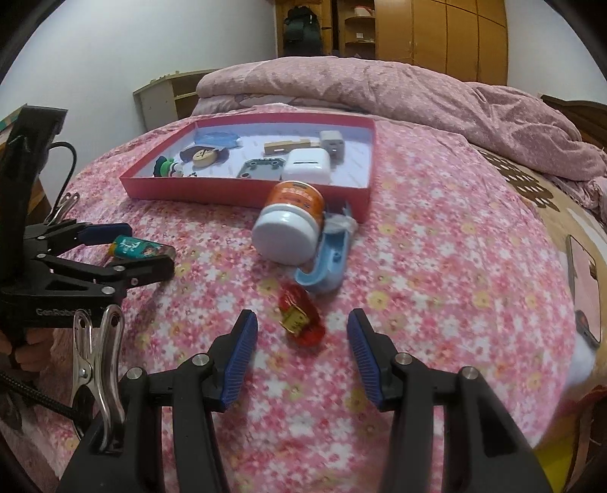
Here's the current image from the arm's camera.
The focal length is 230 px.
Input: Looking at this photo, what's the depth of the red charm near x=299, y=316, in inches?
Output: 4.6 inches.
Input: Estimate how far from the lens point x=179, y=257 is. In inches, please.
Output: 6.5 inches.
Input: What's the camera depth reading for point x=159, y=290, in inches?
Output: 5.8 inches.
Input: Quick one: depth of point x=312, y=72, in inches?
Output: 23.8 inches.
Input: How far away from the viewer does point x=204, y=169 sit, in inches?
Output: 9.7 inches.
